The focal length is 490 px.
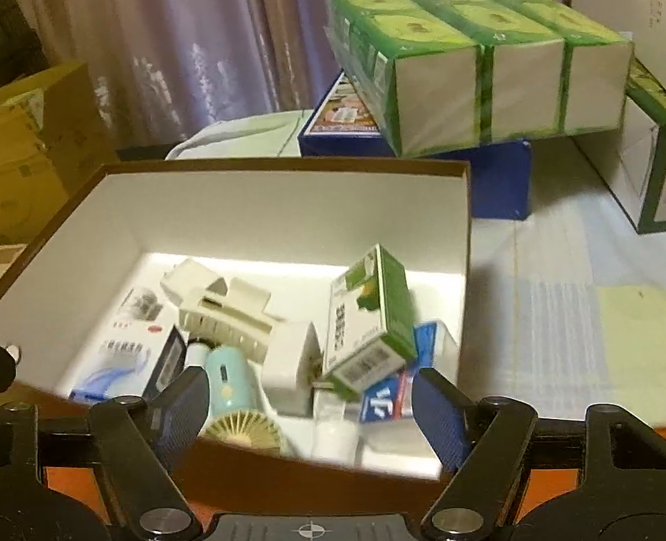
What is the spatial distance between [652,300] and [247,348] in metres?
0.350

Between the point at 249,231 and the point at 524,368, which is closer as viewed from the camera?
the point at 524,368

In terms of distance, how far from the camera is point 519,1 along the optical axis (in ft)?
1.491

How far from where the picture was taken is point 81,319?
1.402ft

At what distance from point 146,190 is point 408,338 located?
0.952ft

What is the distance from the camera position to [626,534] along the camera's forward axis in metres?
0.051

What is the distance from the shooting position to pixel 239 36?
4.747 feet

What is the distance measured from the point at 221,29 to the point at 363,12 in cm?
116.2

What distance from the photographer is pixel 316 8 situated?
52.00 inches

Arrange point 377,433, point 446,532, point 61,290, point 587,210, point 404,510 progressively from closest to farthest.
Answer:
point 446,532 < point 404,510 < point 377,433 < point 61,290 < point 587,210

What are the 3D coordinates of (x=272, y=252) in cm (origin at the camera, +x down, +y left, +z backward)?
(-1.7, 5.7, -46.8)

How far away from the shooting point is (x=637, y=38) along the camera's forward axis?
44.0 centimetres

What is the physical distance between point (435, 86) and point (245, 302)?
23.3cm

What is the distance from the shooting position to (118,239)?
0.477 metres

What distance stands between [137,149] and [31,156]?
0.816 meters

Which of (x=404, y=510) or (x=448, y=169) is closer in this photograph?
(x=404, y=510)

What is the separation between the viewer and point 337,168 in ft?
1.273

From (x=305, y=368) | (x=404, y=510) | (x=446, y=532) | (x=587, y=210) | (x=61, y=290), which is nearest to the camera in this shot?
(x=446, y=532)

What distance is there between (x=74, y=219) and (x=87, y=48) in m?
1.488

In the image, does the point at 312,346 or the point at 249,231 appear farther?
the point at 249,231

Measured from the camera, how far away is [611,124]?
1.410 ft

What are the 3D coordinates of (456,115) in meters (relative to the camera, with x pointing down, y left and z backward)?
(-0.130, -0.105, -0.400)

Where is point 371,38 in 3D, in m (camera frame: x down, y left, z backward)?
(-0.202, -0.035, -0.403)
